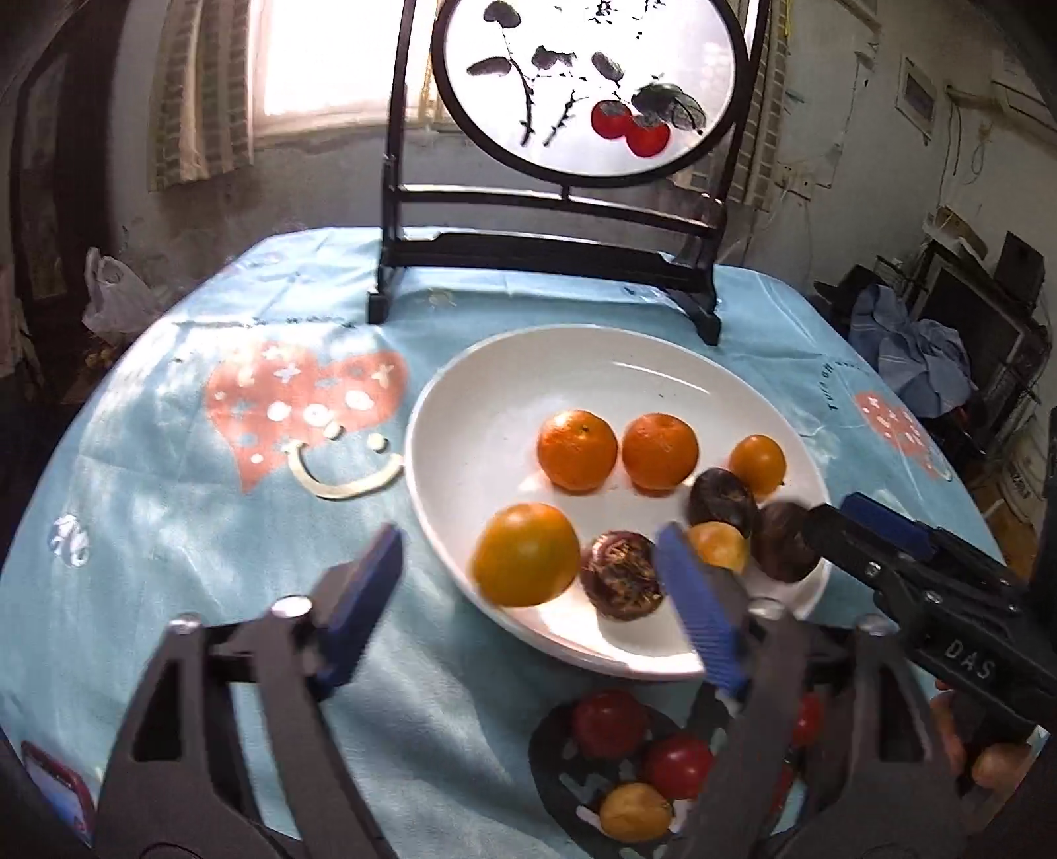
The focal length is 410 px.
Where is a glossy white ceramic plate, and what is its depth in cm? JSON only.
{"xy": [479, 415], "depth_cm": 24.9}
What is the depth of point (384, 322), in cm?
34.3
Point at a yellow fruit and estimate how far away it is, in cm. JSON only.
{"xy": [717, 544], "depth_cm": 16.5}
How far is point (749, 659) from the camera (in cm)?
6.0
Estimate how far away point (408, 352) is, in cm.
29.6
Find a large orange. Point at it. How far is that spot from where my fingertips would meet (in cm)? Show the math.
Where the fingertips would meet: pixel (528, 525), depth ≈ 13.1 cm
Large orange: pixel (526, 556), depth ≈ 13.9 cm
Ahead = object depth - fingertip depth = 13.9 - 13.1 = 0.8 cm
Right of the fingertips ≈ 0.0 cm
Down from the fingertips ≈ 1.4 cm
Total distance = √(ahead² + right² + down²) = √(0.8² + 0.0² + 1.4²) = 1.6 cm
